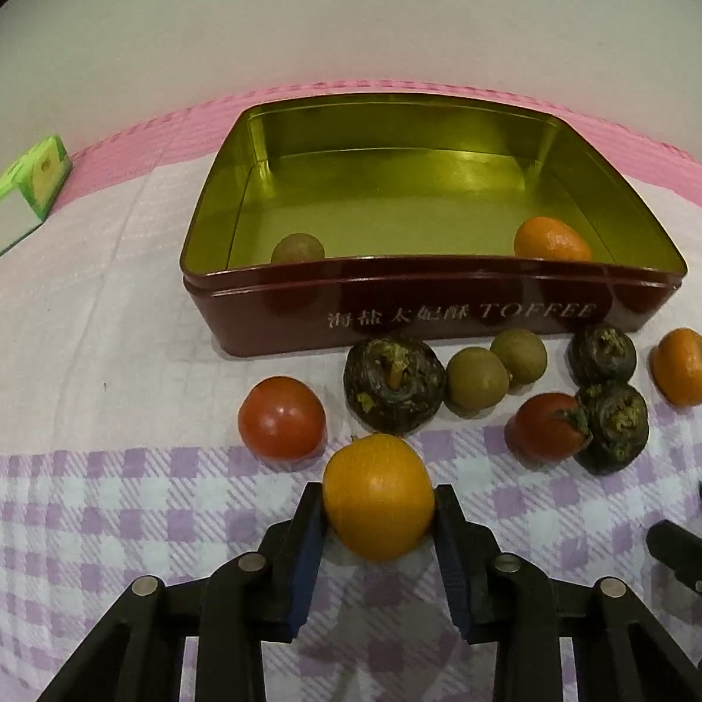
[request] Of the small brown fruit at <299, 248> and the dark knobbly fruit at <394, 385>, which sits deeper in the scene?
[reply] The small brown fruit.
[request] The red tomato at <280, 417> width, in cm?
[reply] 3.1cm.
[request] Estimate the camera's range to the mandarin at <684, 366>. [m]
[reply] 0.132m.
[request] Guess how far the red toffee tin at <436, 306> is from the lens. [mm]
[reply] 136mm.
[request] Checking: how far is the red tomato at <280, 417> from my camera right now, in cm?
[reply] 11.7cm.
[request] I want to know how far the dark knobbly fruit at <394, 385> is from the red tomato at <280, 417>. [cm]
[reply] 4.0cm.
